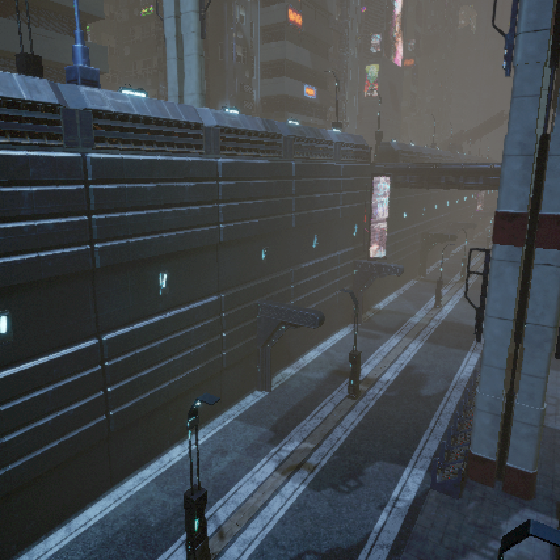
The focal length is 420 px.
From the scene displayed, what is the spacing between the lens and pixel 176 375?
1771 centimetres

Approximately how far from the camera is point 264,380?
22501 mm

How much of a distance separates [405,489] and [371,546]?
9.64ft

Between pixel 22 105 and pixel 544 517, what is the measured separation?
2090 cm

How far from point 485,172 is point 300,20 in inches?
869

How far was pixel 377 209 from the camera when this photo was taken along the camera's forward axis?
110 feet

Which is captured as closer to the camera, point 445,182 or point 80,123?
point 80,123

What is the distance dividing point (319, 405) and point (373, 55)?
54.3 m

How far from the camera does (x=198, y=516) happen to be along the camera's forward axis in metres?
12.8

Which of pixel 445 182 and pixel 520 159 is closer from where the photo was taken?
pixel 520 159

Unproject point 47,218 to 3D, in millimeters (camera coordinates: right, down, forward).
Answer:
(-6809, -1837, 12365)

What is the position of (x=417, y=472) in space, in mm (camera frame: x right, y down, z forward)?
(5377, 7473, 16666)

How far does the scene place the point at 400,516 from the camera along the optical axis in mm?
14658

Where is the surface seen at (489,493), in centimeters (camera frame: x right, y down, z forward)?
(767, 776, 1560)

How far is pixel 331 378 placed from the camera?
24.0 metres

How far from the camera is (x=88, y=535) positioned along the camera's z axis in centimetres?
1398

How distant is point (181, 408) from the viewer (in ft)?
60.3

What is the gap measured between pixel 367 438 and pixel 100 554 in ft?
35.6

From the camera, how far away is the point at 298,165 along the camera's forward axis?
74.9 feet

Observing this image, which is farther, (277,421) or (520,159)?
(277,421)

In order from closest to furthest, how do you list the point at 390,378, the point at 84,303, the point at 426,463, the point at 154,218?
the point at 84,303 → the point at 154,218 → the point at 426,463 → the point at 390,378

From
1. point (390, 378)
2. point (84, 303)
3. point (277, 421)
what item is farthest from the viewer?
point (390, 378)

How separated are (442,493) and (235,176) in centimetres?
1506
